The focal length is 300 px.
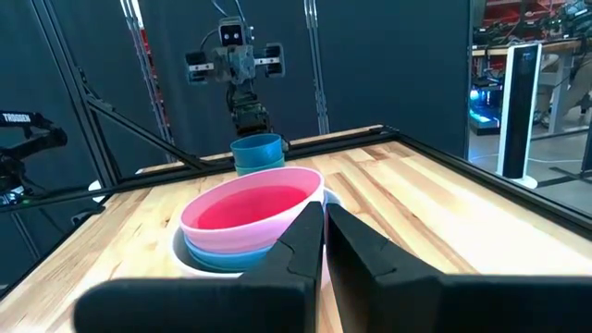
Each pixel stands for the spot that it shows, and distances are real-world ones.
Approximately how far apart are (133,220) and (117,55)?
4.594 ft

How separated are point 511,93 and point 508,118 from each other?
17.0 cm

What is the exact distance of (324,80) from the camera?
1.672m

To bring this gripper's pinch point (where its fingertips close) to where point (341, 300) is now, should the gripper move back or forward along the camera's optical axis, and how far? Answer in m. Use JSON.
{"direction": "back", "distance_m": 0.026}

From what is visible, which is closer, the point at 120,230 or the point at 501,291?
the point at 501,291

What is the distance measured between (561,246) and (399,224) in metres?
0.181

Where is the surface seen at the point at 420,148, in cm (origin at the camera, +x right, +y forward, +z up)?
(29.3, 70.6, 4.5)

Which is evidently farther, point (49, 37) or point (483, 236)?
point (49, 37)

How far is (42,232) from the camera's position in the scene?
5.679ft

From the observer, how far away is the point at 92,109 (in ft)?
2.293

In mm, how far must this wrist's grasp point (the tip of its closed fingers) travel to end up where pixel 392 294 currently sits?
58

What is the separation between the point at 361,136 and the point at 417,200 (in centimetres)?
40.0

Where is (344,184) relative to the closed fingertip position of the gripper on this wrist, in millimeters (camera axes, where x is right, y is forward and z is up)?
(85, 485, -15)

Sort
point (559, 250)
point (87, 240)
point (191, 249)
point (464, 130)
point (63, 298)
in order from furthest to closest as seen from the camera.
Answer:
point (464, 130), point (87, 240), point (63, 298), point (559, 250), point (191, 249)

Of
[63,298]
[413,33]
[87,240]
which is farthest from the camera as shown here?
[413,33]

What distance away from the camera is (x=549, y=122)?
307.4 centimetres

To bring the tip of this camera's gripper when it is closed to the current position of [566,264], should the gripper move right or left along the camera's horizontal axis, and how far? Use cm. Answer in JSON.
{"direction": "right", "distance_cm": 27.5}

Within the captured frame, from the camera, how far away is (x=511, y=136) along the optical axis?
207.7cm

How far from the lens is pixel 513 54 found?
1915mm

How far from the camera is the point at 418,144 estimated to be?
72.6 centimetres

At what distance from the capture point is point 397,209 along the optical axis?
47.1 centimetres

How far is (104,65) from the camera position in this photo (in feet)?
5.290

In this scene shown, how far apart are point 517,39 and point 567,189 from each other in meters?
2.221

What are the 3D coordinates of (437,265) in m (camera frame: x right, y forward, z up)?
(0.162, 0.341, -0.113)

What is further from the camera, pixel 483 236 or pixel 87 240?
pixel 87 240

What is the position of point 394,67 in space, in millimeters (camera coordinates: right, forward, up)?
(559, 1700, 566)

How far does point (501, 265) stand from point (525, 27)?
4156 mm
